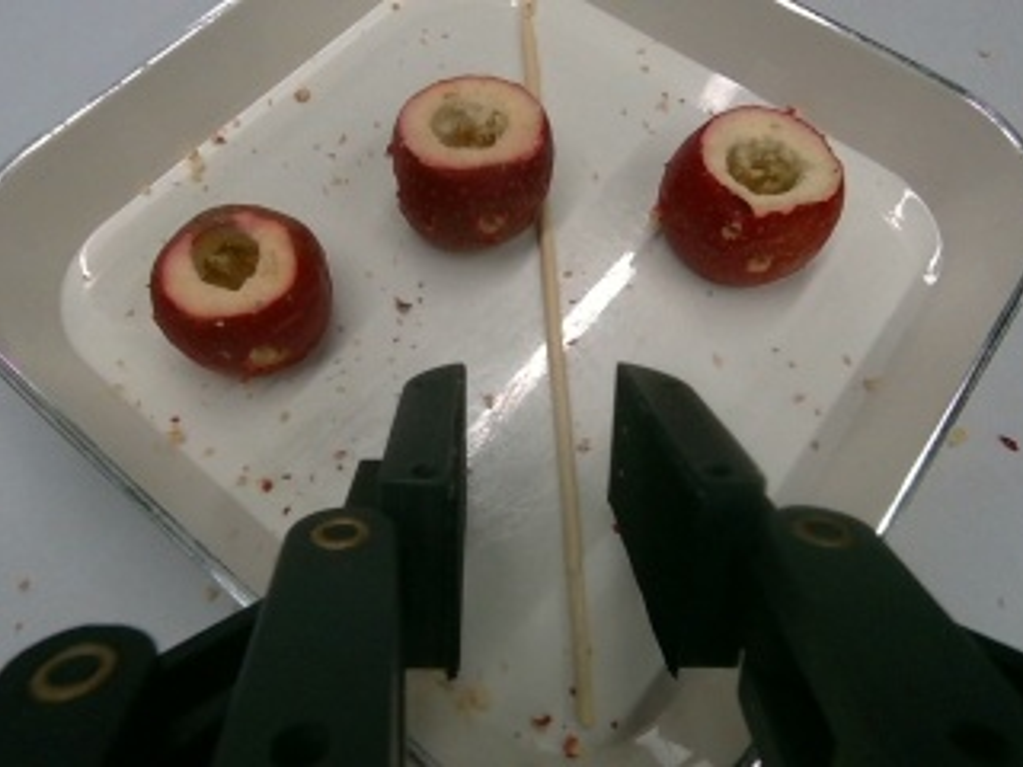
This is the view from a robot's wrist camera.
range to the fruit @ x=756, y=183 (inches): 4.8
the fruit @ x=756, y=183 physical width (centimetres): 3.1
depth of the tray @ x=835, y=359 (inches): 4.9
